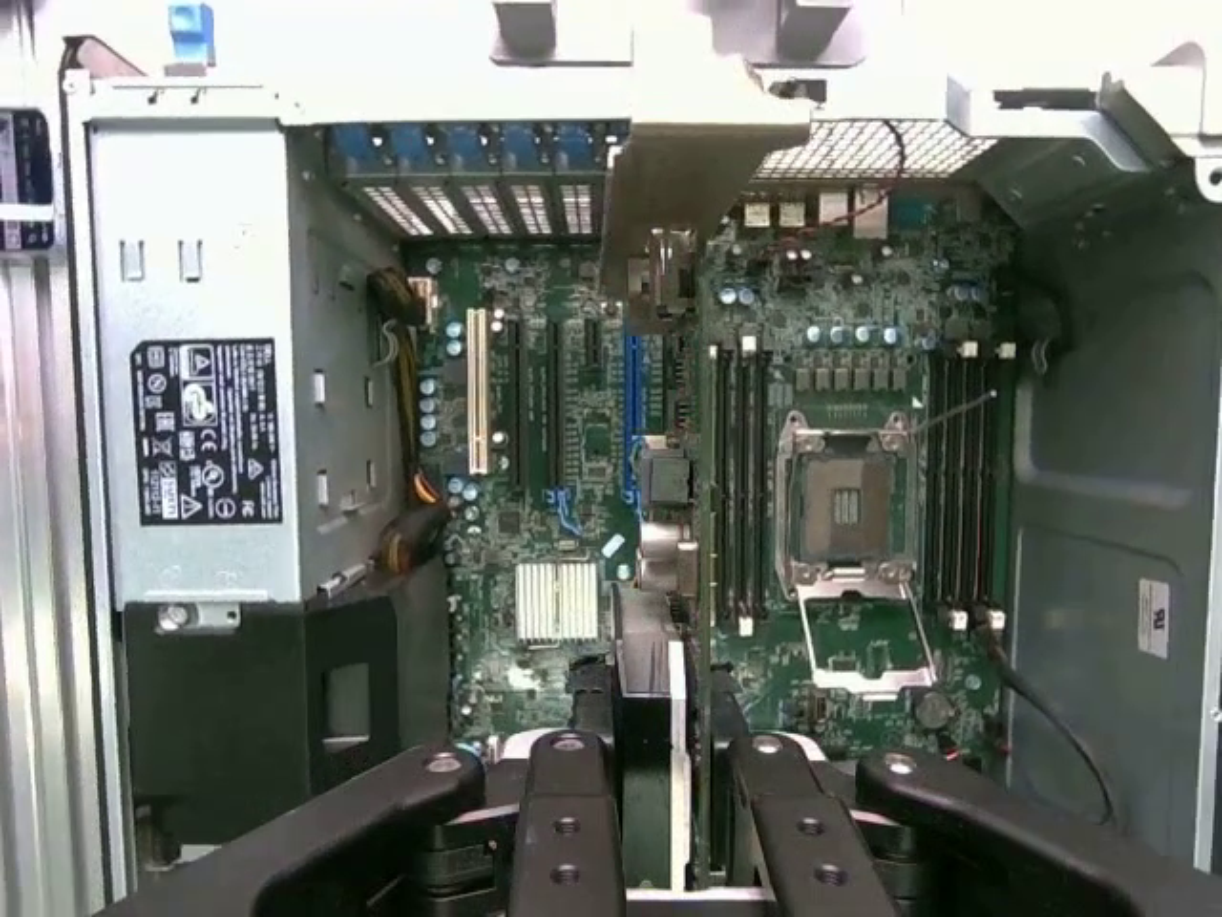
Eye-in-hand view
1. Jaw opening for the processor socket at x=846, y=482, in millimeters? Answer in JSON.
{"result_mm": 77}
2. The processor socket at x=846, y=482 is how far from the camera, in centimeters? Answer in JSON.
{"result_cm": 40.7}
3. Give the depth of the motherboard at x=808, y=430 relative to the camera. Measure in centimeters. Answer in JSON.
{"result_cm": 40.3}
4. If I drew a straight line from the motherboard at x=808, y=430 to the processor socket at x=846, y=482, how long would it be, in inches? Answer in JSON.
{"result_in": 1.4}
